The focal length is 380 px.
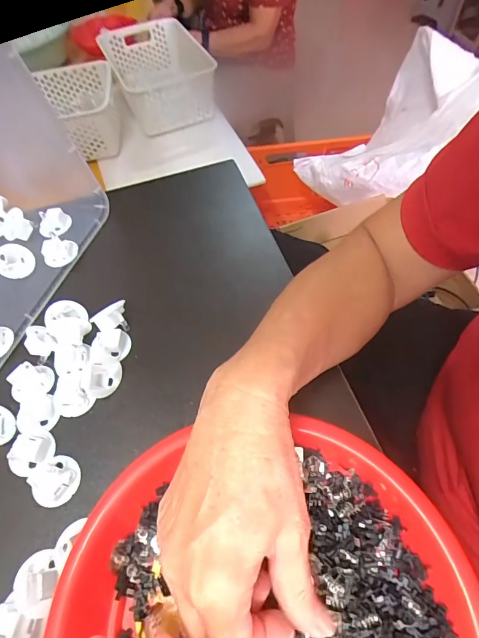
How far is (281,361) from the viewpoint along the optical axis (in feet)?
0.70

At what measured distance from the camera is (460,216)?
0.811ft

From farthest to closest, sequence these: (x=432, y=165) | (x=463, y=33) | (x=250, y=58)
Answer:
(x=463, y=33)
(x=250, y=58)
(x=432, y=165)

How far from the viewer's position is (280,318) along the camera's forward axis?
0.802 ft

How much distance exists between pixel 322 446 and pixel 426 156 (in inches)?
31.17

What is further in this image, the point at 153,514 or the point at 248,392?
the point at 153,514

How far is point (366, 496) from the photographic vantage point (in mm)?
237

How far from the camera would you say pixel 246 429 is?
0.609 feet

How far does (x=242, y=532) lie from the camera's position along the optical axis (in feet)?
0.55

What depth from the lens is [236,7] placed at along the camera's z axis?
1.02m

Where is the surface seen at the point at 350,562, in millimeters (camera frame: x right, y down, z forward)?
(65, 141, 219)

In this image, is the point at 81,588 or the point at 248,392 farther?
the point at 81,588

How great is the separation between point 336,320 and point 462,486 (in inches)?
7.99

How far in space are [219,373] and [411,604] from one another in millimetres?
167

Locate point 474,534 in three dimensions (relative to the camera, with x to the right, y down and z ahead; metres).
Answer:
(0.199, 0.183, 0.320)

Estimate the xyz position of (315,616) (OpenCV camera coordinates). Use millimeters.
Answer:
(39, 153, 194)

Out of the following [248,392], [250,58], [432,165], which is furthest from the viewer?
[250,58]

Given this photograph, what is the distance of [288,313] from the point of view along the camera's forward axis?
0.811 feet

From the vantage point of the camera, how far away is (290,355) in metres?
0.22

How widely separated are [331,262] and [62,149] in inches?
10.62

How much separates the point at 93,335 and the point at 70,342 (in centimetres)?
2.2

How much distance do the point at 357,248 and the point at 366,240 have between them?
1.9 cm

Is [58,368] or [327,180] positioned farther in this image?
[327,180]
